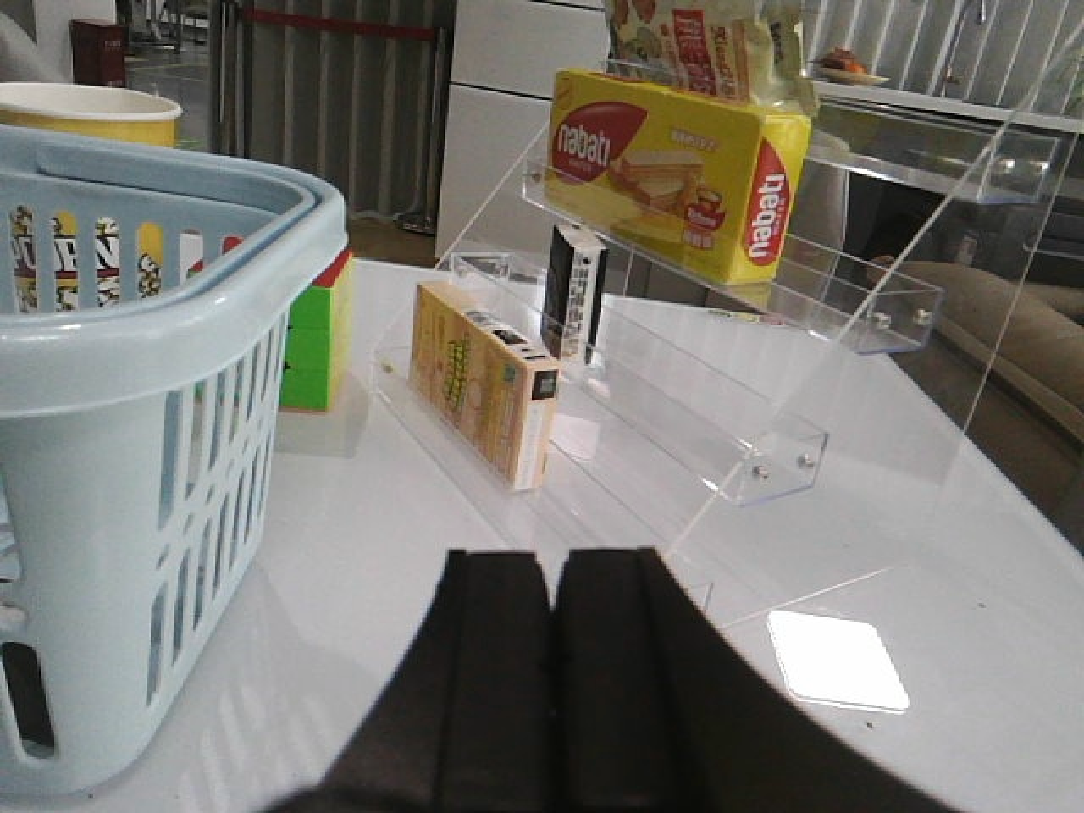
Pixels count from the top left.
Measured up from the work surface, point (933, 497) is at 0.00 meters.
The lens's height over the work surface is 0.27 meters.
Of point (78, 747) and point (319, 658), point (78, 747) is higher.
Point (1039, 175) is 0.23 meters above the work surface.
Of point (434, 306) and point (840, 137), point (840, 137) is higher.
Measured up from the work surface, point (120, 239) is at 0.15 meters.
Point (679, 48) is 0.26 meters above the work surface.
